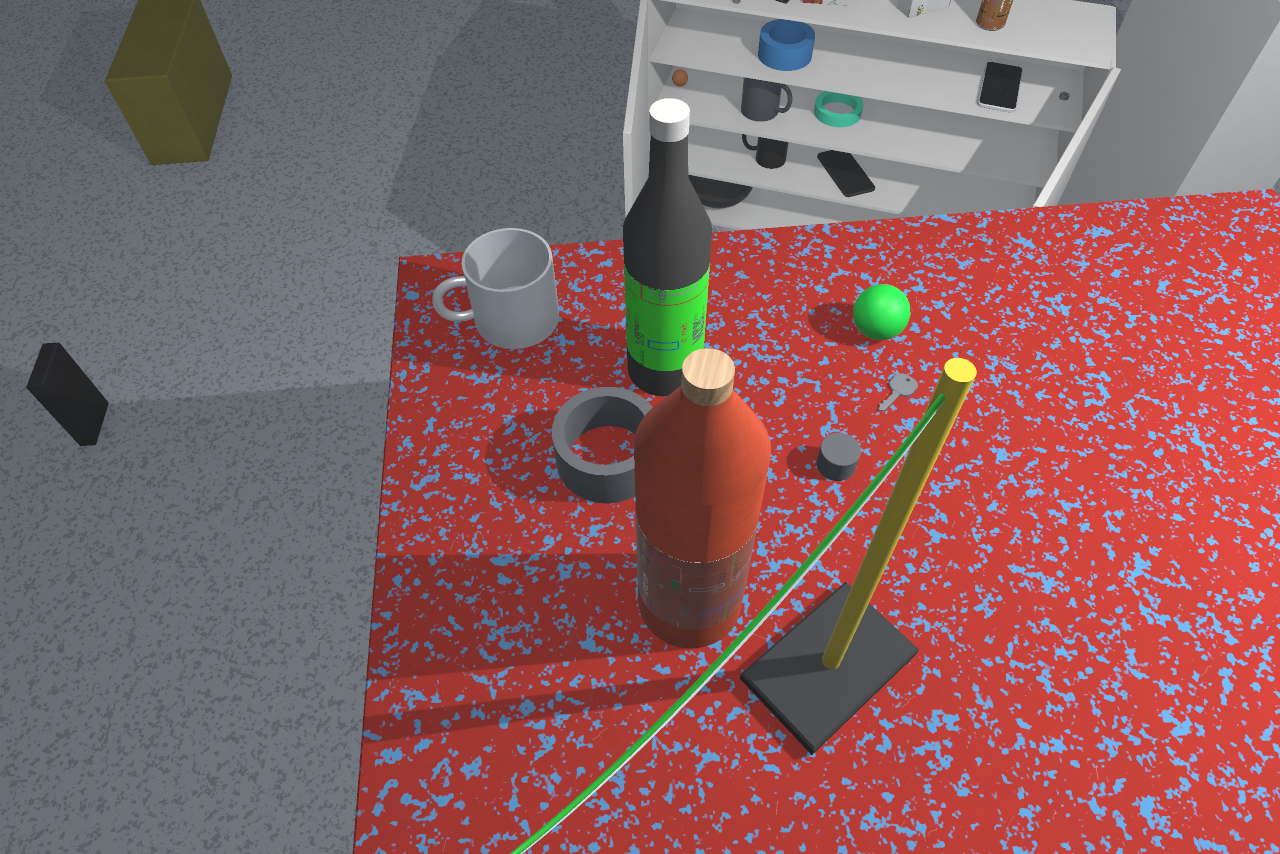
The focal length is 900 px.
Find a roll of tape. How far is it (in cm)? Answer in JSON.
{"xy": [586, 419], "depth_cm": 85.1}
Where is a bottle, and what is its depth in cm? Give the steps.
Pixel: (665, 259)
Edge pixels: (623, 247), (710, 247)
Apparent size = 710 − 623 = 87 px
Real size ≈ 7.3 cm
Distance from the camera = focal length × real size ÷ apparent size = 900 × 7.3 ÷ 87 = 75.5 cm
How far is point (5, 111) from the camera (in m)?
2.690
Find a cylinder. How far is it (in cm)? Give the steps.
Pixel: (838, 456)
Edge pixels: (830, 479), (845, 434)
Apparent size = √((845 − 830)² + (479 − 434)²) = 47 px
Real size ≈ 4.4 cm
Distance from the camera = focal length × real size ÷ apparent size = 900 × 4.4 ÷ 47 = 84.3 cm
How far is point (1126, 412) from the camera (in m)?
0.873
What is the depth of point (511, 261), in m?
0.945
